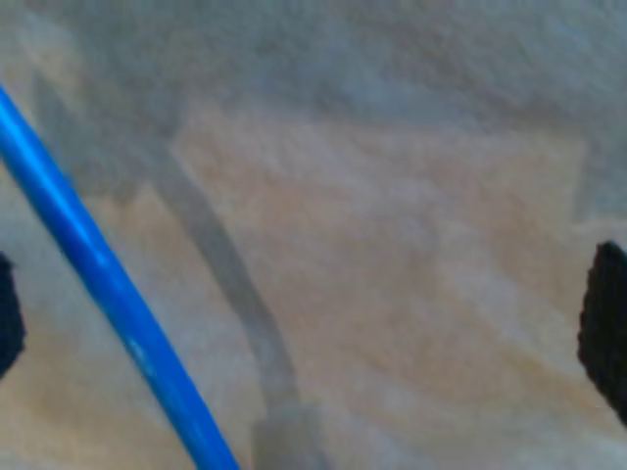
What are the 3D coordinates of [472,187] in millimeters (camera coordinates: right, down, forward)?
(44, -13, 174)

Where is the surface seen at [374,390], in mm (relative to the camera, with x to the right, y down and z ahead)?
(19, 55, 210)

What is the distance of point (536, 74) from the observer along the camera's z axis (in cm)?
15.8

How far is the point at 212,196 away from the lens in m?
0.180

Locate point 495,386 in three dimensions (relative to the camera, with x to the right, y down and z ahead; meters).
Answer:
(0.060, 0.053, 0.206)

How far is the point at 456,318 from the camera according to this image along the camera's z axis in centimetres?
19.5

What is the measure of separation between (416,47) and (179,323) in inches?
4.60

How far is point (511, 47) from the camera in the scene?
0.156m

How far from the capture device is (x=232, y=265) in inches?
7.53

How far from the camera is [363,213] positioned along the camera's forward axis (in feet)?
0.590

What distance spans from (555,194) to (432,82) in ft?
0.162

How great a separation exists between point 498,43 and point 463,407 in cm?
12.4

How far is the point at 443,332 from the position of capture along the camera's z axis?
0.647ft

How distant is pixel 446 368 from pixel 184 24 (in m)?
0.136

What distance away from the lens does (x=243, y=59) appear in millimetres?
161

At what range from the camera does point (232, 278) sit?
0.635ft

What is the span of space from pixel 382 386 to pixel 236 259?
2.70 inches

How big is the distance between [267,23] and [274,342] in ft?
0.339
